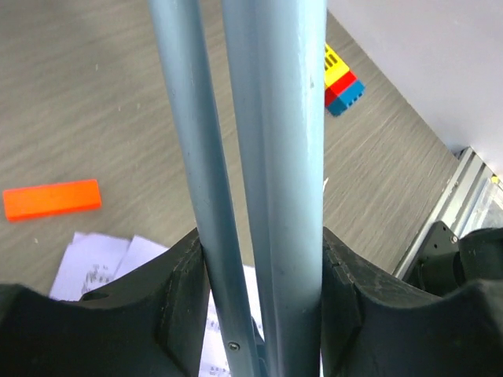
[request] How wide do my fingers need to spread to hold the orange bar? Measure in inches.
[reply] 1.1
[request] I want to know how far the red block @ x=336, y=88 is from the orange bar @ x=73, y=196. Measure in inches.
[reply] 14.8
